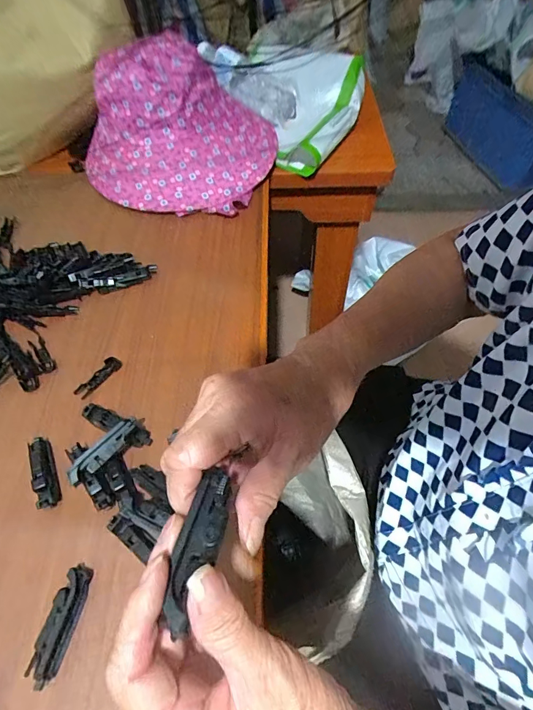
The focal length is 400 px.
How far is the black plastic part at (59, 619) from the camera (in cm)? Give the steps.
Edges: (84, 563), (34, 689)
Actual span ≈ 10.4 cm
Span in the image = √((84 - 34)² + (689 - 563)²) = 136 px
Depth = focal length · actual span / span in the image = 400 · 10.4 / 136 = 30.6 cm
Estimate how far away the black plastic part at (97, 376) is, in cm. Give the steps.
Edges: (80, 397), (118, 359)
Actual span ≈ 5.9 cm
Span in the image = √((118 - 80)² + (397 - 359)²) = 54 px
Depth = focal length · actual span / span in the image = 400 · 5.9 / 54 = 43.7 cm
